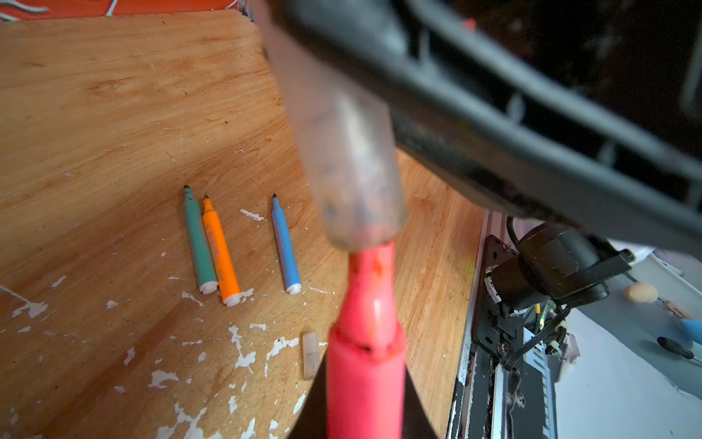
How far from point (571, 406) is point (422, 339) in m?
0.215

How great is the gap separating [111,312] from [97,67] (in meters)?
0.332

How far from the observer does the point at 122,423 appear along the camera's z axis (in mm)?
171

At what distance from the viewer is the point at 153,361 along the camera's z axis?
0.635ft

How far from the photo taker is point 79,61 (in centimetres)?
33.1

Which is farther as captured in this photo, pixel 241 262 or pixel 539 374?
pixel 539 374

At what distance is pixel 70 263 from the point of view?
20.9 cm

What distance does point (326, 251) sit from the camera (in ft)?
1.005

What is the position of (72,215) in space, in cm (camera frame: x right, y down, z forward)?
(-26.4, 0.4, 22.9)

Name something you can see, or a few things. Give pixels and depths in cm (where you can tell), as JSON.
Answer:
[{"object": "green pen", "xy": [199, 243], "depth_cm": 24.4}, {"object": "clear cap", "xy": [349, 159]}]

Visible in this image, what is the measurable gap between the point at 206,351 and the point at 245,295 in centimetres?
5.2

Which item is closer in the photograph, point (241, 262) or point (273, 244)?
point (241, 262)

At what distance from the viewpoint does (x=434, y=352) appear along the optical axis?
28.4 centimetres

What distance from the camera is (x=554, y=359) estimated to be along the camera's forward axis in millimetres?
343

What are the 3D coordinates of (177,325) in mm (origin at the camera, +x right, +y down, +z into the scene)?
(-155, 92, 212)

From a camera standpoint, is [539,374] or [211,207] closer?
[211,207]

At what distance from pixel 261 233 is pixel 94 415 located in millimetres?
174

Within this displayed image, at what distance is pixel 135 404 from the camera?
178 millimetres
